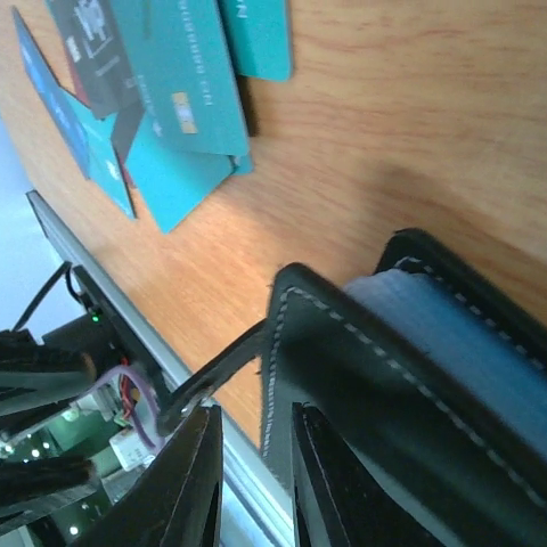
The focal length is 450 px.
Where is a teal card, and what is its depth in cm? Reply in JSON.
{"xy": [254, 23], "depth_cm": 8.6}
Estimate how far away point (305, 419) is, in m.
0.08
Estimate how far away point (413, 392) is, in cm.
6.3
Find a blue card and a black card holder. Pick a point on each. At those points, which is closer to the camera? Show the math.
Blue card: pixel (45, 82), depth ≈ 25.2 cm
Black card holder: pixel (478, 487), depth ≈ 6.0 cm
Depths: 6.0 < 25.2
Closer to the camera: black card holder
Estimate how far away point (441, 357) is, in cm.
6.6
